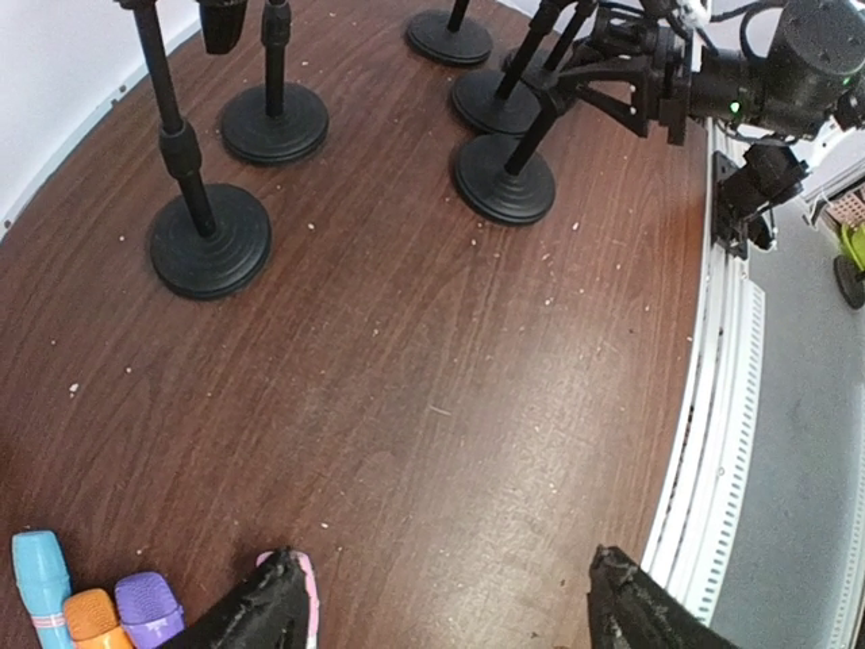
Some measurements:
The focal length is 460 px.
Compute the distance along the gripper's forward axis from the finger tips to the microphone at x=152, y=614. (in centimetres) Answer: 6.3 centimetres
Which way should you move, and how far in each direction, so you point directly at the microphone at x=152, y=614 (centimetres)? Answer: 20.0 centimetres to the left, then 17.6 centimetres down
